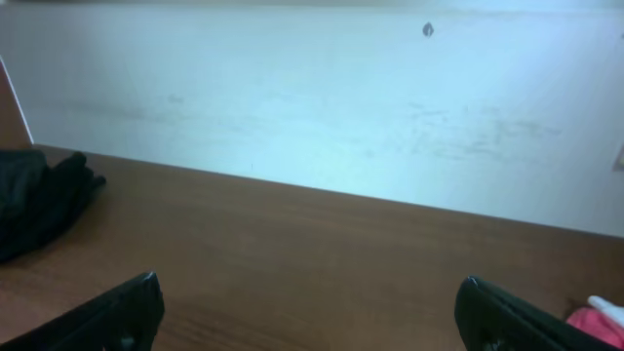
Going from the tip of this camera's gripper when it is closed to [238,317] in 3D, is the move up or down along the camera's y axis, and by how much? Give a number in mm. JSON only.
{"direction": "down", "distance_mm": 145}

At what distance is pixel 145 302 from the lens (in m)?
0.085

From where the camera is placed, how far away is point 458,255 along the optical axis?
0.518m

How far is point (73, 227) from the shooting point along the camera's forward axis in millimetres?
558

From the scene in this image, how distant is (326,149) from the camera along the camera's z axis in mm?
677

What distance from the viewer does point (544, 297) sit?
1.442 ft

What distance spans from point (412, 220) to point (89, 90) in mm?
832

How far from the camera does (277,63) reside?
0.631 meters

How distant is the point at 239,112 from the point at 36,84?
0.592m

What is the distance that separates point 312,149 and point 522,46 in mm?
411

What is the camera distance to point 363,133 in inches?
25.19

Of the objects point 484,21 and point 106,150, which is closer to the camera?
point 484,21

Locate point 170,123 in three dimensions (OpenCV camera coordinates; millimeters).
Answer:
(-335, -124, 761)

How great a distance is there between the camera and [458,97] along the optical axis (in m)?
0.563

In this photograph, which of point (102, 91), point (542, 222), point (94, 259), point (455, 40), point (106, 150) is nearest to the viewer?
point (94, 259)

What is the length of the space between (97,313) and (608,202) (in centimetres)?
76.3

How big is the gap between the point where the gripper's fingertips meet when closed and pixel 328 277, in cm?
39.1

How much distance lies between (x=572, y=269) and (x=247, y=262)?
514mm

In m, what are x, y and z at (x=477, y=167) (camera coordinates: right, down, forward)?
(0.322, -0.014, 0.602)

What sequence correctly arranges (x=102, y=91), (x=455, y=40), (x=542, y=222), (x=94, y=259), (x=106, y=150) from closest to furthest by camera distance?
(x=94, y=259)
(x=455, y=40)
(x=542, y=222)
(x=102, y=91)
(x=106, y=150)

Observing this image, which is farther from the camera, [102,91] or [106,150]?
[106,150]

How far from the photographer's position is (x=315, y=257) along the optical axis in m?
0.505

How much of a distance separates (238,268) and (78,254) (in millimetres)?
258

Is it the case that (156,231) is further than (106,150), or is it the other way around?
(106,150)

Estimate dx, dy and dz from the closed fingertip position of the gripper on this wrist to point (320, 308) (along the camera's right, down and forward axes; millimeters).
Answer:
(15, 141, 319)

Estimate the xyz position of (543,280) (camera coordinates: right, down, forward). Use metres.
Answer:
(0.353, 0.159, 0.472)

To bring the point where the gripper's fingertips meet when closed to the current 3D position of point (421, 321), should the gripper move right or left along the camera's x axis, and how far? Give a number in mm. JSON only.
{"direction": "right", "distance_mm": 143}
